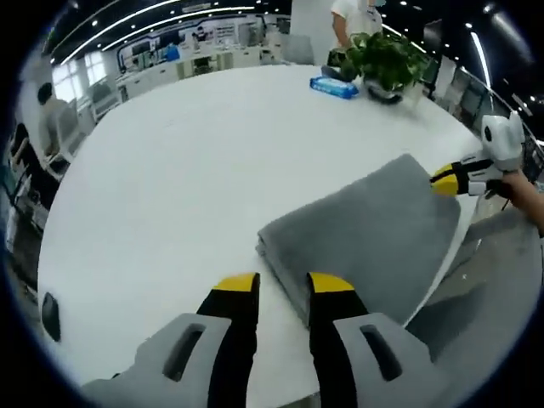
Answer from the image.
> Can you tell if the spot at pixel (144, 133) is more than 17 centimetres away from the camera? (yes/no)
Yes.
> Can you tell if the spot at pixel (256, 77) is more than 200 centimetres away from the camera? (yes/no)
No.
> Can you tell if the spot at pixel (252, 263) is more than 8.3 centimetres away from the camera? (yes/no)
Yes.
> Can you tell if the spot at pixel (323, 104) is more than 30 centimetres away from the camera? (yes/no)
Yes.
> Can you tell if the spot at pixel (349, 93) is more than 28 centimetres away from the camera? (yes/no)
Yes.
